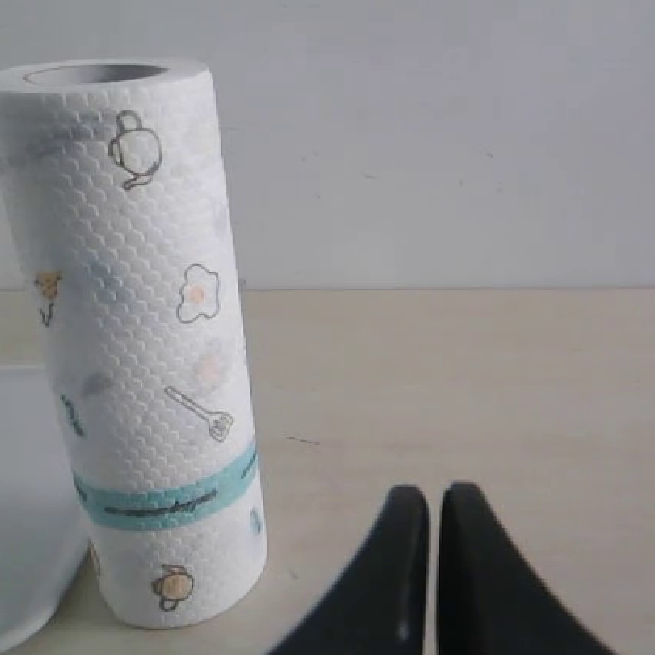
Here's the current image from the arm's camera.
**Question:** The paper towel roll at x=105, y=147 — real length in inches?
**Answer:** 10.0

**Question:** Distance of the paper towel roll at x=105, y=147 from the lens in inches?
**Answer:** 10.5

